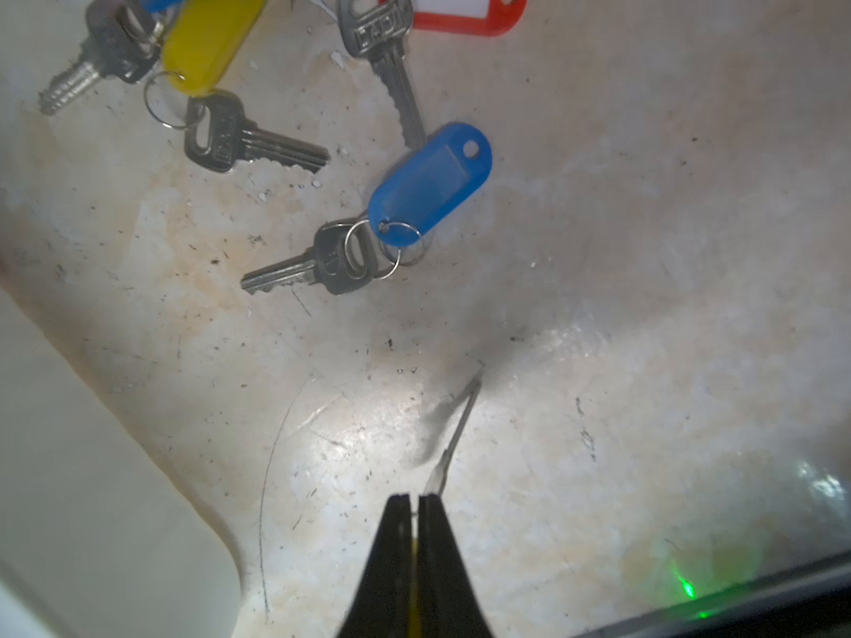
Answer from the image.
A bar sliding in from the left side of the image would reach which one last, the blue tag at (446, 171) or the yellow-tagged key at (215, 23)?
the blue tag
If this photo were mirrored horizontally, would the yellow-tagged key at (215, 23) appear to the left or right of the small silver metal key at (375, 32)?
right
